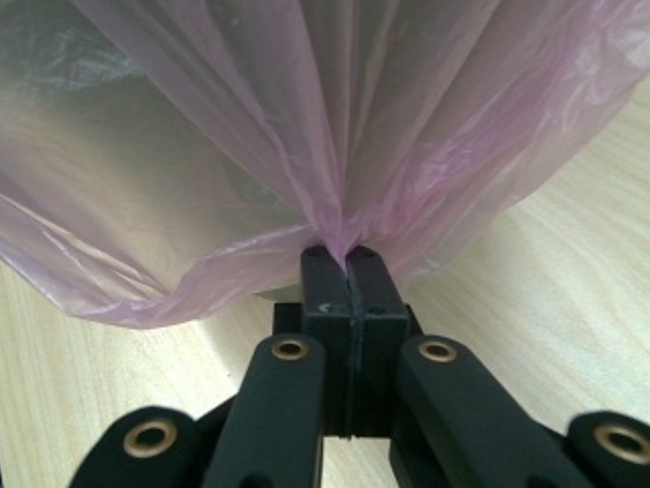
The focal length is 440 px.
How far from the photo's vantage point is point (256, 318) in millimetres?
206

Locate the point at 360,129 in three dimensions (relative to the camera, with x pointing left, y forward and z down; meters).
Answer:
(-0.007, 0.087, -0.022)

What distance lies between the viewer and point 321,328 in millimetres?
78

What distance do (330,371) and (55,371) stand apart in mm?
189

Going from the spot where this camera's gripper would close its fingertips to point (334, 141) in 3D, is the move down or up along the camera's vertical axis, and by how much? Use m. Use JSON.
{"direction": "up", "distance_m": 0.027}

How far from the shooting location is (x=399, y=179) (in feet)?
0.32

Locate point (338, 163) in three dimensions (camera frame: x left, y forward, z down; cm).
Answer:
(-0.2, 9.0, -1.6)

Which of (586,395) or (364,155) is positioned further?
(586,395)

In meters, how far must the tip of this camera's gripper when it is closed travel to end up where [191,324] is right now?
0.12

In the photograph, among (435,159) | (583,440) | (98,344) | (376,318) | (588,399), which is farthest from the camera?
(98,344)

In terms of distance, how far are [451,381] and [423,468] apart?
0.049 feet

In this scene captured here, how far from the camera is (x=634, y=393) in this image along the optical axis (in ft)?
0.56

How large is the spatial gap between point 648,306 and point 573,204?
0.175ft

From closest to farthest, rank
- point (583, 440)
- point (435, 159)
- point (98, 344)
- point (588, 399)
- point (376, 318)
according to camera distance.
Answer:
1. point (583, 440)
2. point (376, 318)
3. point (435, 159)
4. point (588, 399)
5. point (98, 344)

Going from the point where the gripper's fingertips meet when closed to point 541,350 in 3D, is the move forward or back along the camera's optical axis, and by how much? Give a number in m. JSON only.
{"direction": "forward", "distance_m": 0.070}

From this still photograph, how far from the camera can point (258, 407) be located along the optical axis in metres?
0.06

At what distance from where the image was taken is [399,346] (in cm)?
7.9

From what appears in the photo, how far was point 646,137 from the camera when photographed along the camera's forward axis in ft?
0.74

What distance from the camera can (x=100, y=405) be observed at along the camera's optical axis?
0.20 m

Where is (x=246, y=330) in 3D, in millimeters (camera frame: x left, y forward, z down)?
(37, 204, 40)

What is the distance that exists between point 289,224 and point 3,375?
19.9 cm

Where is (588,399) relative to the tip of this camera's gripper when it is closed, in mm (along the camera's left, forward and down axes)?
(-98, 59, 52)

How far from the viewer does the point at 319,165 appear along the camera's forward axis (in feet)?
0.29

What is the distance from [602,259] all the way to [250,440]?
0.20 meters

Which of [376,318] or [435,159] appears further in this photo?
[435,159]

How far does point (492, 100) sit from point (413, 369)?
0.06 meters

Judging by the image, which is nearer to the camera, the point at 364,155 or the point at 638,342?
the point at 364,155
